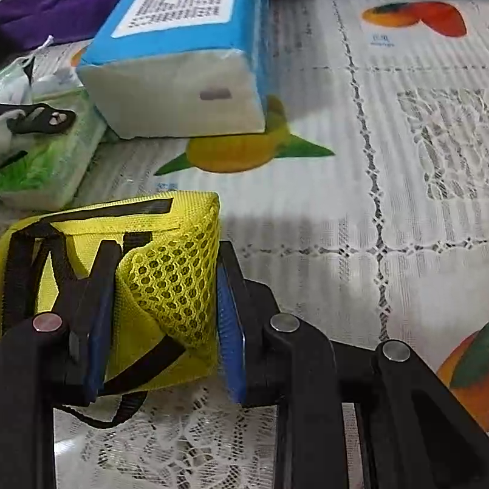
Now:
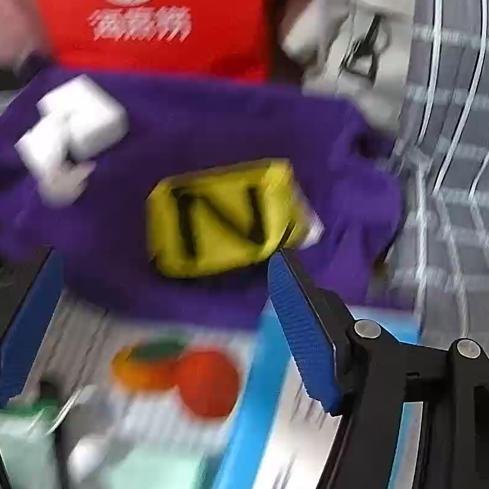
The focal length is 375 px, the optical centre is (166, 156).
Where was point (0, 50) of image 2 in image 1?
out of view
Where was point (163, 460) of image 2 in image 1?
hidden
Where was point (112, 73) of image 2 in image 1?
out of view
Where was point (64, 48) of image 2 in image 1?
out of view
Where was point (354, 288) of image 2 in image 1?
out of view
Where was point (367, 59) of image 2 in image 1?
out of view
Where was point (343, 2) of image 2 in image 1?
out of view
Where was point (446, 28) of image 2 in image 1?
out of view
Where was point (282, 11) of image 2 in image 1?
out of view
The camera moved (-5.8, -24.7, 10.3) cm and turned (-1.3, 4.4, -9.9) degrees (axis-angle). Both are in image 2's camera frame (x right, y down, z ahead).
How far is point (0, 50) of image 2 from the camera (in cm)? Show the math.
In image 1: out of view, so can't triangulate
Depth by eye ≈ 37.7 cm
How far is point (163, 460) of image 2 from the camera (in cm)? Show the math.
In image 1: hidden, so can't triangulate
Depth by eye ≈ 16.9 cm
